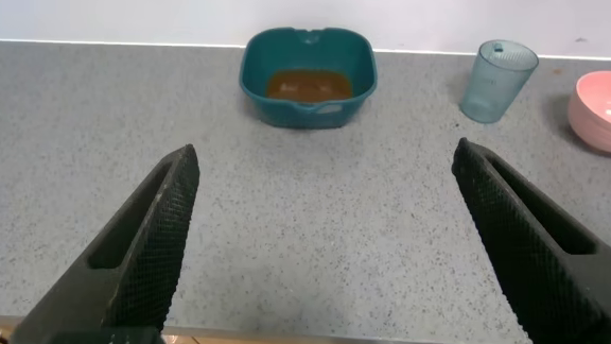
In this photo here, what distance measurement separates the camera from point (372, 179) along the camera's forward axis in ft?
1.637

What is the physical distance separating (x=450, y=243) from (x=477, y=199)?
14.19 inches

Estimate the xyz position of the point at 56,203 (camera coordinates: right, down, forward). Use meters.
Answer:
(-0.348, 0.044, 0.471)

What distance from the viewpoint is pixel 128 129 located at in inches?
22.26

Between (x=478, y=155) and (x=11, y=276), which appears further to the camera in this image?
(x=11, y=276)

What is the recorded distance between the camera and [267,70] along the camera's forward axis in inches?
24.61

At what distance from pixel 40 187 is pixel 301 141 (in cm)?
38.9

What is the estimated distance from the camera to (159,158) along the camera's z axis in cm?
52.4

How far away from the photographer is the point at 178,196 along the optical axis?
102mm

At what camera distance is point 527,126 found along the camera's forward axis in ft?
1.865

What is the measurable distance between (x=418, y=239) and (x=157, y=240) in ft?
1.319

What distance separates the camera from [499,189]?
0.096 m

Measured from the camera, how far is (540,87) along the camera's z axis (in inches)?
24.99

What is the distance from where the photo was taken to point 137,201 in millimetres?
90

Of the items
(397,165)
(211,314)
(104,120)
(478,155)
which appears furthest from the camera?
(104,120)

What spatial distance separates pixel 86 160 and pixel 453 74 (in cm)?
66.1

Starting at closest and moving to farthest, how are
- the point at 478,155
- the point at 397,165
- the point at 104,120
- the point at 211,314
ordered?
the point at 478,155 < the point at 211,314 < the point at 397,165 < the point at 104,120

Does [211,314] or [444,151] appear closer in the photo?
[211,314]

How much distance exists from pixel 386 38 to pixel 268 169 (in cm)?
39.0

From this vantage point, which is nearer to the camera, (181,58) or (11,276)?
(11,276)

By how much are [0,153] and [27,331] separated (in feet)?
2.100

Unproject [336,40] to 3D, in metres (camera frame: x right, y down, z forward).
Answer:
(0.057, -0.238, 0.620)

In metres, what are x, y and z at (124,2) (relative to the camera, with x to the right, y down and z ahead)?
(-0.363, -0.340, 0.672)
